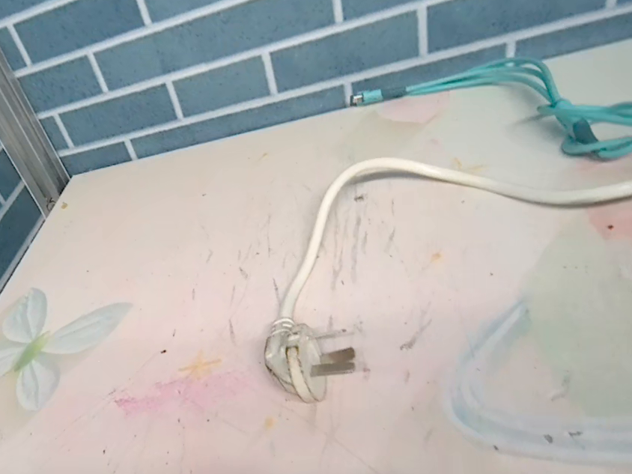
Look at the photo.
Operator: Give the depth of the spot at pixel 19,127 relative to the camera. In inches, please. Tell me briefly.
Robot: Its depth is about 17.0 in.
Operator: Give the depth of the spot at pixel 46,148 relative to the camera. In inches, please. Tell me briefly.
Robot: 17.8 in.
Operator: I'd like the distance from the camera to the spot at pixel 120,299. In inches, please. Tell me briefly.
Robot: Roughly 12.3 in.
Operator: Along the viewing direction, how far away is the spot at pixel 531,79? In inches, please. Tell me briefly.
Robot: 15.7 in.
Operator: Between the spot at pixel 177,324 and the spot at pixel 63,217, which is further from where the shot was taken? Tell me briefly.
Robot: I think the spot at pixel 63,217.
